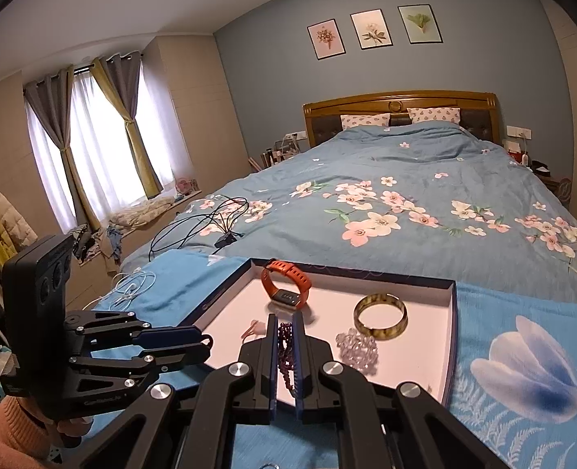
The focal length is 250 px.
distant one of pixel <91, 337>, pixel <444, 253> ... pixel <444, 253>
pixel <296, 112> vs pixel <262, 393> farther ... pixel <296, 112>
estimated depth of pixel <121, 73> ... 1.77 m
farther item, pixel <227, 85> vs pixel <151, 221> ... pixel <227, 85>
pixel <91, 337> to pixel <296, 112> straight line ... 2.66 m
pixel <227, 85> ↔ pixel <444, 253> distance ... 3.07 m
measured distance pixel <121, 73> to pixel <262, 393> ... 3.00 m
